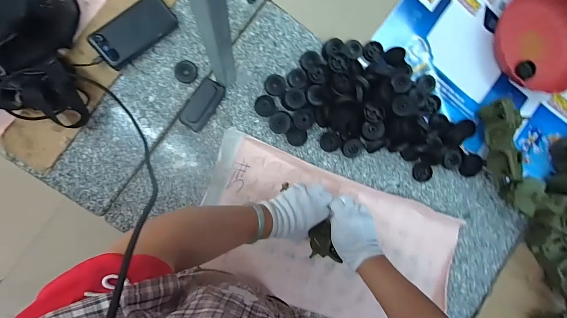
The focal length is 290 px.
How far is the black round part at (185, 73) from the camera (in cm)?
58.1
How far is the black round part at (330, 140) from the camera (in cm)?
61.8
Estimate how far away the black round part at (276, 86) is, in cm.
61.4
